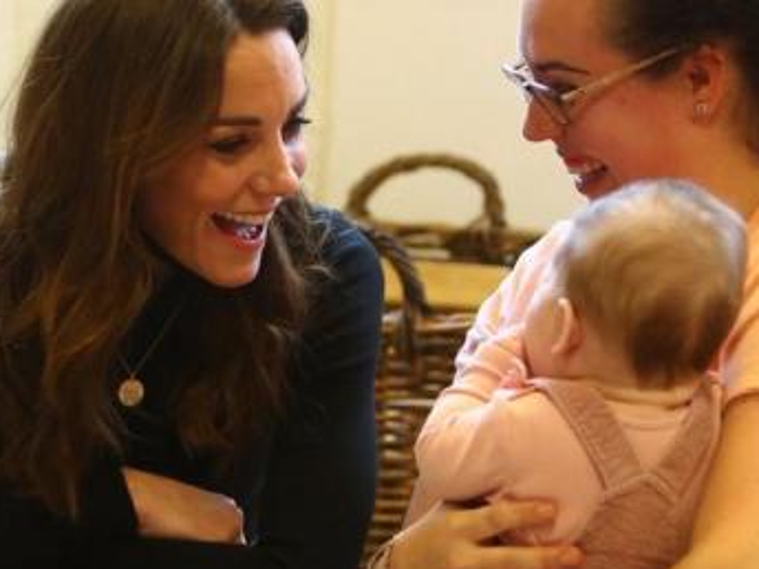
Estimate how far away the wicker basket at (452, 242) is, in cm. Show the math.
Edges: (350, 190), (539, 237)
Actual size ≈ 26.0 cm
Apparent size = sqrt((539 - 350)^2 + (237 - 190)^2) = 195 px
Focal length ≈ 2380 px
Depth = focal length * actual size / apparent size = 2380 * 26.0 / 195 = 317.3 cm
